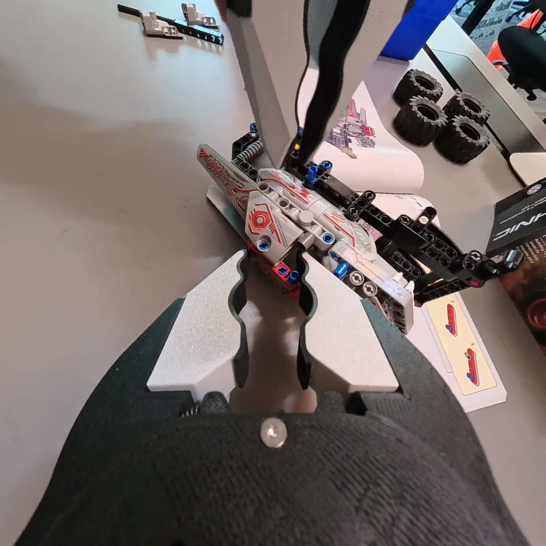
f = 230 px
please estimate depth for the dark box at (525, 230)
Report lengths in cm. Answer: It's about 20.6 cm away.
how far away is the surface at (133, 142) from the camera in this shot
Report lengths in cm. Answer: That's 18.8 cm.
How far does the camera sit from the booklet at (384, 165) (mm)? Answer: Roughly 217 mm.
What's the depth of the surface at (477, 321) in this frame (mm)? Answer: Maybe 199 mm.
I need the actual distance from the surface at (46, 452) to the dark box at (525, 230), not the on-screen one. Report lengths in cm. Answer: About 37.0 cm apart.
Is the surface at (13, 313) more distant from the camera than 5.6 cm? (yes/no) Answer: yes
